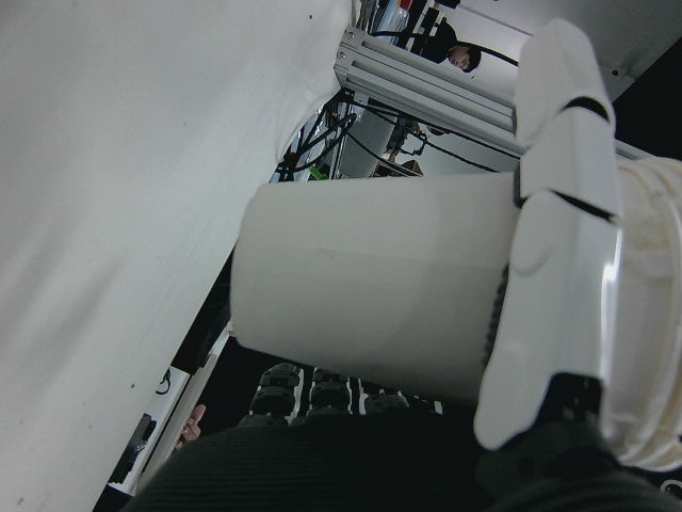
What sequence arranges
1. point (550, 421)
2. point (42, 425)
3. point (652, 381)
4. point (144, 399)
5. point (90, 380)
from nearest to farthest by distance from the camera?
point (550, 421), point (652, 381), point (42, 425), point (90, 380), point (144, 399)

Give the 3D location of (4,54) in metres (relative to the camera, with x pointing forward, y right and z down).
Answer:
(0.155, -0.107, -0.065)

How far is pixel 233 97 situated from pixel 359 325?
0.284 m

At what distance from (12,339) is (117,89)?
0.123 m

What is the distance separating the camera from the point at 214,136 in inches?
13.63

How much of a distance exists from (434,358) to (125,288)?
0.259m

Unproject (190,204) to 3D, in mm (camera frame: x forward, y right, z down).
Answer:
(356, -110, -40)

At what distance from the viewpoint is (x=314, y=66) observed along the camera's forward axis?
518mm

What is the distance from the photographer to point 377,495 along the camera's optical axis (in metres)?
0.083

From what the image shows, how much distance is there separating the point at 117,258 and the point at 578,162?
269mm

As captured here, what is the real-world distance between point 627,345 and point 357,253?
0.055m

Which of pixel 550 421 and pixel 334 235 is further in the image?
pixel 334 235

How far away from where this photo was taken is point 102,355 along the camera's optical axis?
324mm

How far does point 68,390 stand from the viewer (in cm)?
29.9

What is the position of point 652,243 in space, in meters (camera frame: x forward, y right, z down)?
(0.089, 0.056, -0.003)

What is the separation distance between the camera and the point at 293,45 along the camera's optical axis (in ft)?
1.410

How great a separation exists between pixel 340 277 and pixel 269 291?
0.064 ft

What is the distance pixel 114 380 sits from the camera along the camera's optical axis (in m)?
0.361

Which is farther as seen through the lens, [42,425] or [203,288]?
[203,288]

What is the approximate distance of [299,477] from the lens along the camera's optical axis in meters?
0.087

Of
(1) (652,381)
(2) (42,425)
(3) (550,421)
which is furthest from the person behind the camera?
(2) (42,425)

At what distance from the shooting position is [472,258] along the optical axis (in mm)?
99

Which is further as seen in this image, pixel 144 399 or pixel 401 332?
pixel 144 399
